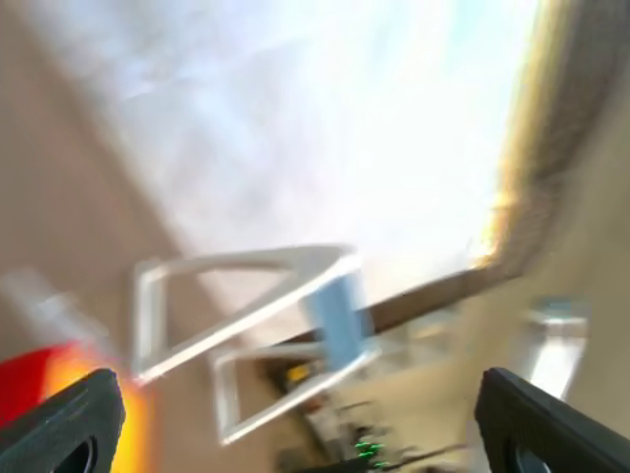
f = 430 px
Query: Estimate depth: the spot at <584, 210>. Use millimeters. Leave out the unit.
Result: 1395
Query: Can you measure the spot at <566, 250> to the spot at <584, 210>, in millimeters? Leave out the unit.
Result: 149
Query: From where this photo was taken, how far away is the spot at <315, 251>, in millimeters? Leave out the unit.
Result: 530
